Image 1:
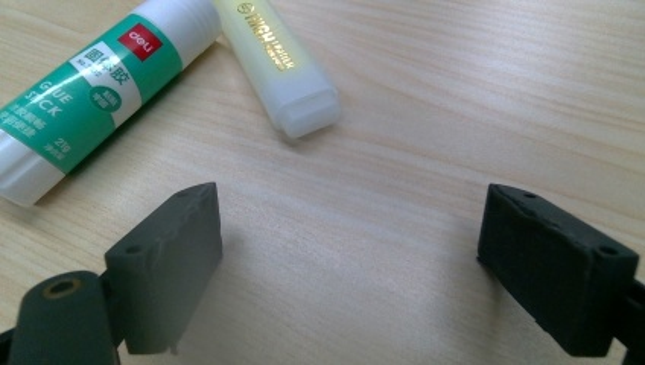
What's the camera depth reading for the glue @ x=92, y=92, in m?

Approximately 0.106 meters.

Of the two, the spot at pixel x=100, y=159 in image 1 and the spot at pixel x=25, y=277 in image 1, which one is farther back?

Probably the spot at pixel x=100, y=159 in image 1.

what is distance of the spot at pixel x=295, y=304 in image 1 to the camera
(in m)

About 0.096 meters.

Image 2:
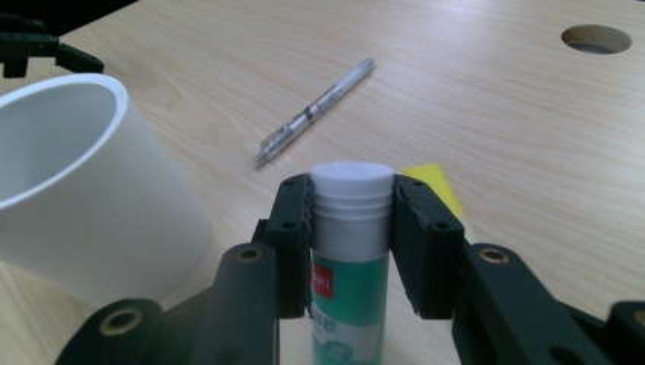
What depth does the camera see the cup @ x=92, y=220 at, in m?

Somewhere near 0.129 meters.

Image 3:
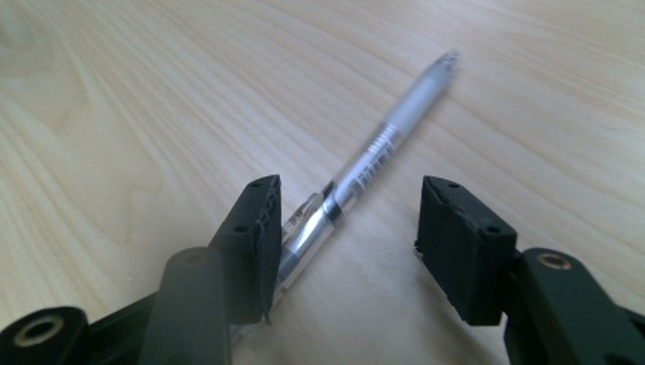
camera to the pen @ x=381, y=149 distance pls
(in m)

Around 0.122 meters.

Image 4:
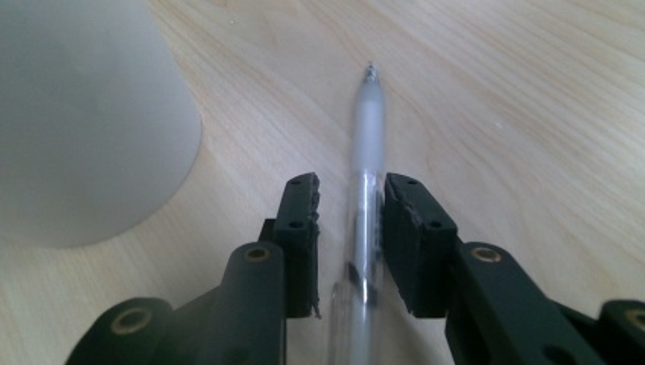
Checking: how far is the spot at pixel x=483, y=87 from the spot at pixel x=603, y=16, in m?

0.080 meters

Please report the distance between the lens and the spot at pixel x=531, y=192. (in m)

Estimated at 0.118 meters.

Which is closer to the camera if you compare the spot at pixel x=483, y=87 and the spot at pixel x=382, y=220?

I'd say the spot at pixel x=382, y=220.

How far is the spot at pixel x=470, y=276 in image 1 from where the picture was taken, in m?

Close to 0.099 meters.

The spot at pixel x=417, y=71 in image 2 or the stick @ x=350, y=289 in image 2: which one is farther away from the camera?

Looks like the spot at pixel x=417, y=71 in image 2.

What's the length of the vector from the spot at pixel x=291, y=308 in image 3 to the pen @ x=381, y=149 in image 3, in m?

Roughly 0.063 meters.

